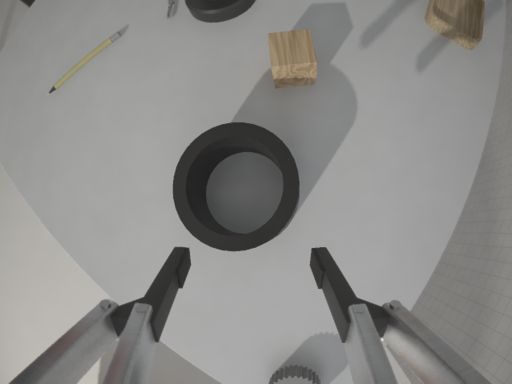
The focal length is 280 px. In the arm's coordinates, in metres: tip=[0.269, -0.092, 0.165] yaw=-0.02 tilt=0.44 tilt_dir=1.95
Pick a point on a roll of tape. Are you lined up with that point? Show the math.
Roll of tape: at (201, 170)
Going straight down, the gripper lands at: (271, 244)
Offset right in the picture: about -0.058 m
Offset up in the picture: about 0.064 m
Picture right, in the arm's axes = (cos(yaw), sin(yaw)) = (cos(-0.02), sin(-0.02)) = (1.000, -0.020)
Picture up, in the arm's axes = (-sin(yaw), cos(yaw)) = (0.020, 1.000)
Move = offset right * picture right + offset up * picture up = -0.058 * (1.000, -0.020) + 0.064 * (0.020, 1.000) = (-0.057, 0.065) m
Goal = tip + move = (0.269, -0.092) + (-0.057, 0.065) = (0.212, -0.027) m
Distance to move = sqrt((-0.057)^2 + 0.065^2) = 0.086 m
Lined up (within 0.02 m)? 0.086 >= 0.02, so no
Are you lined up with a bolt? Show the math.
Bolt: at (170, 6)
Going straight down, the gripper lands at: (271, 244)
Offset right in the picture: about -0.128 m
Offset up in the picture: about 0.292 m
Picture right, in the arm's axes = (cos(yaw), sin(yaw)) = (cos(-0.02), sin(-0.02)) = (1.000, -0.020)
Picture up, in the arm's axes = (-sin(yaw), cos(yaw)) = (0.020, 1.000)
Move = offset right * picture right + offset up * picture up = -0.128 * (1.000, -0.020) + 0.292 * (0.020, 1.000) = (-0.122, 0.295) m
Goal = tip + move = (0.269, -0.092) + (-0.122, 0.295) = (0.147, 0.203) m
Distance to move = sqrt((-0.122)^2 + 0.295^2) = 0.319 m
Lined up (within 0.02 m)? 0.319 >= 0.02, so no
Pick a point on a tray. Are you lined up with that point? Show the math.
Tray: at (459, 17)
Going straight down, the gripper lands at: (271, 244)
Offset right in the picture: about 0.248 m
Offset up in the picture: about 0.266 m
Picture right, in the arm's axes = (cos(yaw), sin(yaw)) = (cos(-0.02), sin(-0.02)) = (1.000, -0.020)
Picture up, in the arm's axes = (-sin(yaw), cos(yaw)) = (0.020, 1.000)
Move = offset right * picture right + offset up * picture up = 0.248 * (1.000, -0.020) + 0.266 * (0.020, 1.000) = (0.253, 0.261) m
Goal = tip + move = (0.269, -0.092) + (0.253, 0.261) = (0.522, 0.169) m
Distance to move = sqrt(0.253^2 + 0.261^2) = 0.363 m
Lined up (within 0.02 m)? 0.363 >= 0.02, so no
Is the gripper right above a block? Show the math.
Block: at (292, 58)
Going straight down, the gripper lands at: (271, 244)
Offset right in the picture: about 0.024 m
Offset up in the picture: about 0.159 m
Picture right, in the arm's axes = (cos(yaw), sin(yaw)) = (cos(-0.02), sin(-0.02)) = (1.000, -0.020)
Picture up, in the arm's axes = (-sin(yaw), cos(yaw)) = (0.020, 1.000)
Move = offset right * picture right + offset up * picture up = 0.024 * (1.000, -0.020) + 0.159 * (0.020, 1.000) = (0.027, 0.159) m
Goal = tip + move = (0.269, -0.092) + (0.027, 0.159) = (0.296, 0.067) m
Distance to move = sqrt(0.027^2 + 0.159^2) = 0.161 m
Lined up (within 0.02 m)? 0.161 >= 0.02, so no
